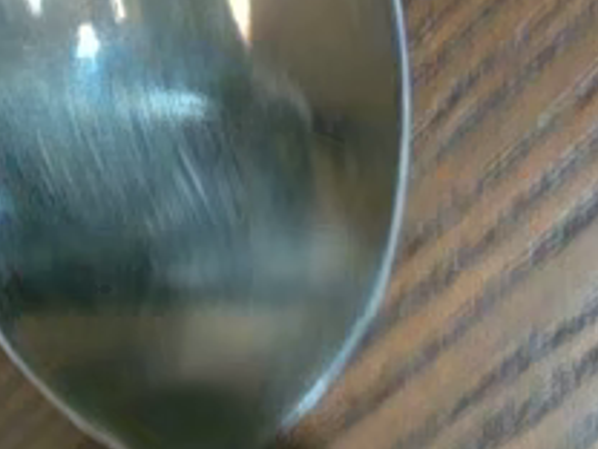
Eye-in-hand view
Query: Need depth of the spot at column 286, row 90 from the camera. [meters]
Result: 0.081 m
Query: What distance is the spot at column 481, row 177 from the camera at (meters)?
Result: 0.088 m
Query: Give the 3D distance separating the spot at column 349, row 200 and the spot at column 288, row 243. [meters]
Result: 0.007 m
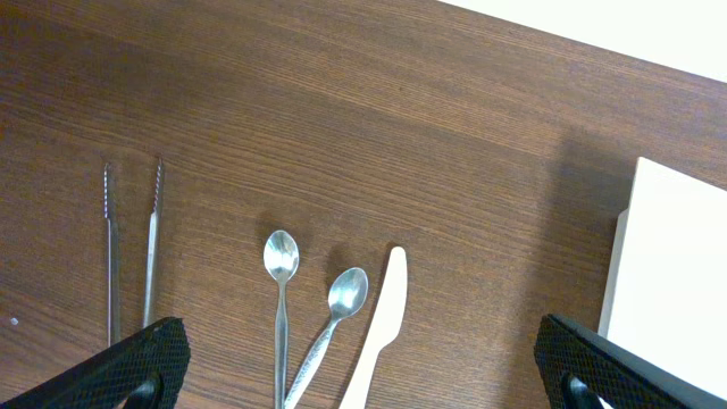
Query: Need depth of the spot at column 596, row 69 from the camera. [meters]
Result: 0.391 m
Query: What distance is the spot at column 43, row 65 from the camera at (meters)?
Result: 0.328 m
Query: Give the 3D distance separating the spot at column 30, row 280 and the spot at column 612, row 198. [meters]
Result: 0.502 m
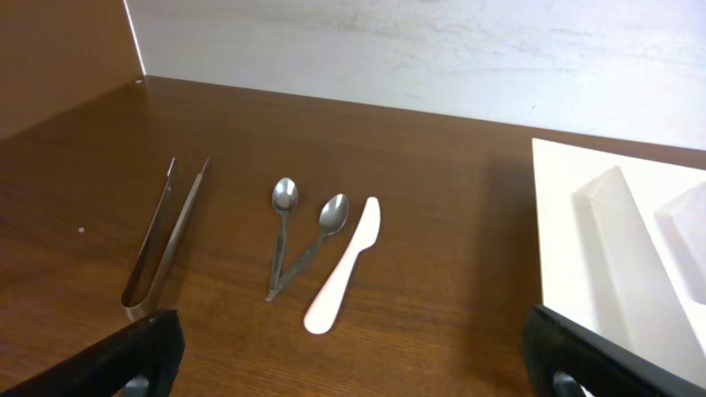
Query: Need depth of the spot at column 45, row 260 from the camera. [meters]
Result: 0.311 m
Query: What distance is the spot at column 575, row 296 from the camera at (meters)?
Result: 0.306 m
Query: Give the 3D distance separating the spot at column 307, row 212 and the spot at column 662, row 281. [meters]
Result: 0.309 m
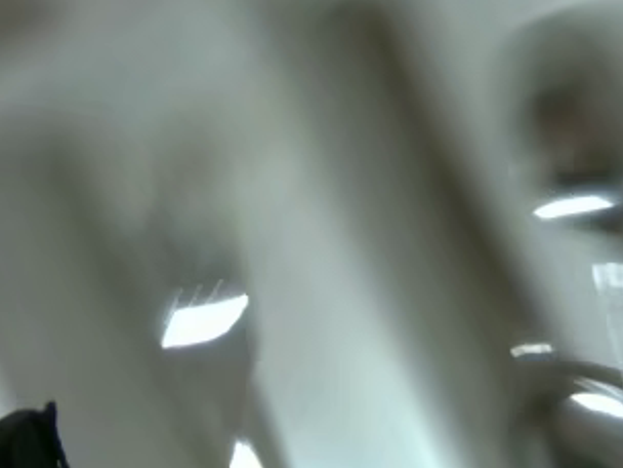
Query: Need depth of the spot at column 3, row 33 from the camera. [meters]
Result: 0.212 m
Query: What distance is the spot at column 300, row 265 from the camera at (meters)?
Result: 0.208 m
Query: Give the 3D distance separating the spot at column 115, row 35 and the spot at column 374, row 60. [meters]
Result: 0.079 m
